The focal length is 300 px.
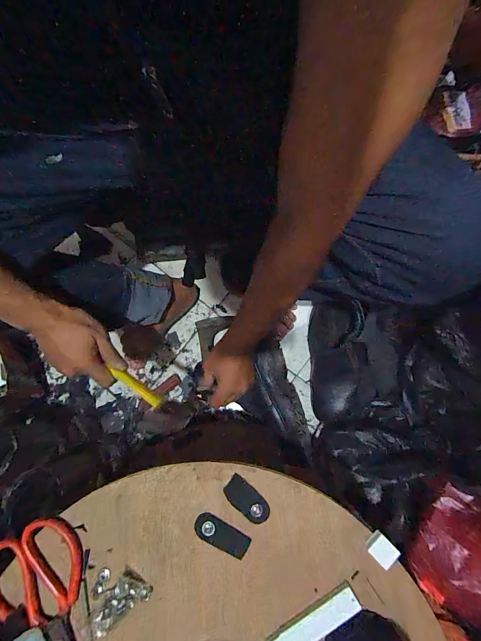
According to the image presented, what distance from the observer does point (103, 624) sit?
0.310 meters

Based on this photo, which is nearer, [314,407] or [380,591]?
[380,591]

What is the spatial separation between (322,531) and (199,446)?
14.11 inches

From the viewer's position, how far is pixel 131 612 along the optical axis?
1.031ft

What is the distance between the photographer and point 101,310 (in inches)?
20.01

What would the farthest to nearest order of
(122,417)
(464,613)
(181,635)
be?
(122,417)
(464,613)
(181,635)

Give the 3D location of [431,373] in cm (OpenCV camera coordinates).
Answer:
(36.1, 10.1, 56.5)

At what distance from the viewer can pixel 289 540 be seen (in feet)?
1.091

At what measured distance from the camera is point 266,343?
0.508 m

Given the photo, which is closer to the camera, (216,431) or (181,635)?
(181,635)

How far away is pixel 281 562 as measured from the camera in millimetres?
327

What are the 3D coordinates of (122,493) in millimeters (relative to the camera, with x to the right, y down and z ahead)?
(-135, 198, 340)

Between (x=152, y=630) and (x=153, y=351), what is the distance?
0.475 m

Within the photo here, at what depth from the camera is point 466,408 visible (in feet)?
1.705

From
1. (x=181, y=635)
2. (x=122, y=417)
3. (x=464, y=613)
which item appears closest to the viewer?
(x=181, y=635)

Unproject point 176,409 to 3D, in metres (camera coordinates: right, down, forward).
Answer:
(-0.145, 0.200, 0.671)

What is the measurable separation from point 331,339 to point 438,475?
0.992 feet

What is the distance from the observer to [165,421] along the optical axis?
2.189ft

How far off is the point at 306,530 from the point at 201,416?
1.201ft

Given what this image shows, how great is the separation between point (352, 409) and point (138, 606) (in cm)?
47.0

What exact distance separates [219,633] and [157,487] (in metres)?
0.159

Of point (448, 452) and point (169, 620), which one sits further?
point (448, 452)

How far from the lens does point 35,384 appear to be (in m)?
0.653
